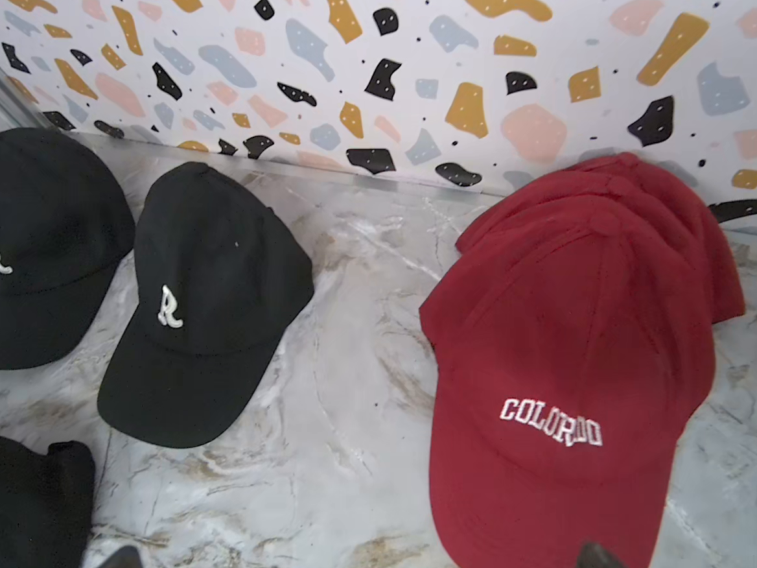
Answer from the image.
Sorting the image centre and the red cap near (566, 320) by x descending, which comes first, the object or the centre?
the object

Tracing a straight line with your finger from the red cap near (566, 320) toward the black cap near (224, 269), do you move left or right?
left

With pixel x increasing to the right, is the black cap near (224, 269)'s x-coordinate minus the image centre's x positive or negative?
negative

